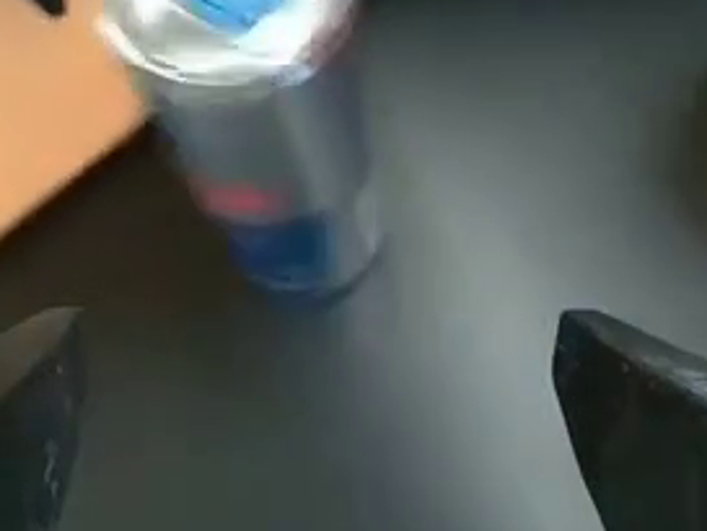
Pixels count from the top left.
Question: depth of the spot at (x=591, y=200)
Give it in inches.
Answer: About 11.4 inches

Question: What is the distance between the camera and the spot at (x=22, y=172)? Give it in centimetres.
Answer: About 27.1 centimetres

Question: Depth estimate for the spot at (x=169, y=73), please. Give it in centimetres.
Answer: About 16.4 centimetres

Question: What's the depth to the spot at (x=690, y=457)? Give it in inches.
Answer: About 3.4 inches

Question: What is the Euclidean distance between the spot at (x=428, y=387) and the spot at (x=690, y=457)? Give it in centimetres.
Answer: About 18.7 centimetres

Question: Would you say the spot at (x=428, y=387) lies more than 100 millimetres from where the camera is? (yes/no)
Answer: Yes

